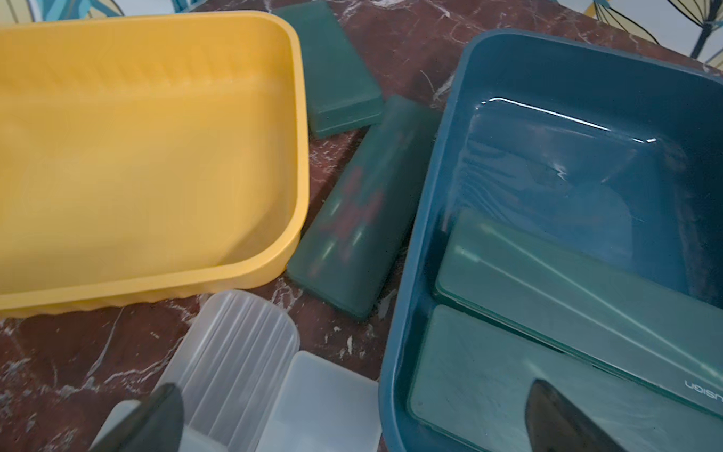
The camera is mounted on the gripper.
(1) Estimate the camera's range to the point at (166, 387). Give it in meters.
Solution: 0.092 m
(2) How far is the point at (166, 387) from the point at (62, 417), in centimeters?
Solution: 22.9 cm
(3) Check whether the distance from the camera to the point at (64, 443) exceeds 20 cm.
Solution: yes
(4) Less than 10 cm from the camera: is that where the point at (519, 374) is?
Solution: no
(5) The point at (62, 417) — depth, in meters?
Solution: 0.245 m
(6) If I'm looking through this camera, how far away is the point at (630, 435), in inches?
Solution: 9.0 in
